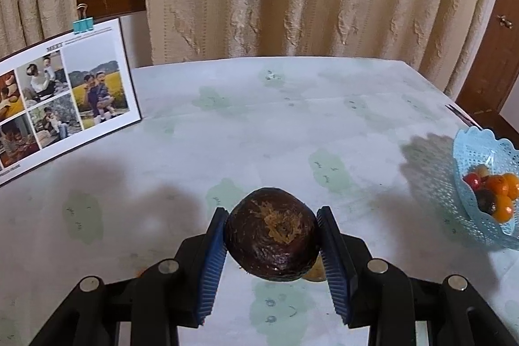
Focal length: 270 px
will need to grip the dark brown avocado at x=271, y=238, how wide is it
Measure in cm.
About 3.9 cm, judging by the image.
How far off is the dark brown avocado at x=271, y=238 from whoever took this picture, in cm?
Approximately 9.7 cm.
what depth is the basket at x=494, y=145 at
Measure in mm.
Estimated at 329 mm.
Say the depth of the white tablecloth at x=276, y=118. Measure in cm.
37.3 cm.
